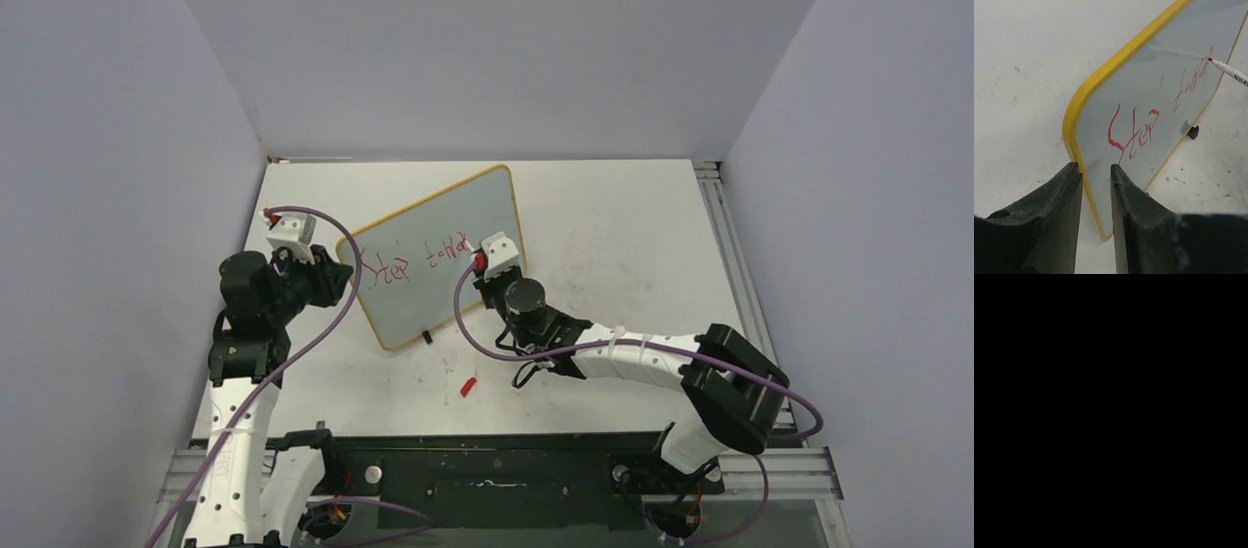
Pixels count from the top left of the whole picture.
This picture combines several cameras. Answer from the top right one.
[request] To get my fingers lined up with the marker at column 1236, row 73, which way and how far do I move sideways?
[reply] right: 15.7 cm
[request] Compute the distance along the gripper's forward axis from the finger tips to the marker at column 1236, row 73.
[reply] 15.8 cm
